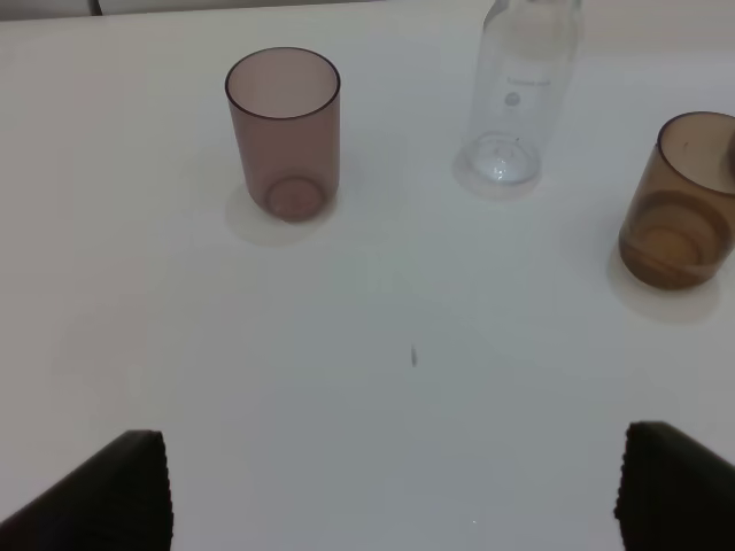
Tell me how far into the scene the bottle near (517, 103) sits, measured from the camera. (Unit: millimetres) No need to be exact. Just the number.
444
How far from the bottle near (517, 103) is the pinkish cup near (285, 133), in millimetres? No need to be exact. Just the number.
151
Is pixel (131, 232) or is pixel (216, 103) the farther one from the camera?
pixel (216, 103)
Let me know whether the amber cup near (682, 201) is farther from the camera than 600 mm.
No.
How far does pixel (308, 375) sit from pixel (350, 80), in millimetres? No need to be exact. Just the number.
279
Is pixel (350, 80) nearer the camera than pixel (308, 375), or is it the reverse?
pixel (308, 375)
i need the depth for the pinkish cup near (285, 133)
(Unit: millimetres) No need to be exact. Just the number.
402
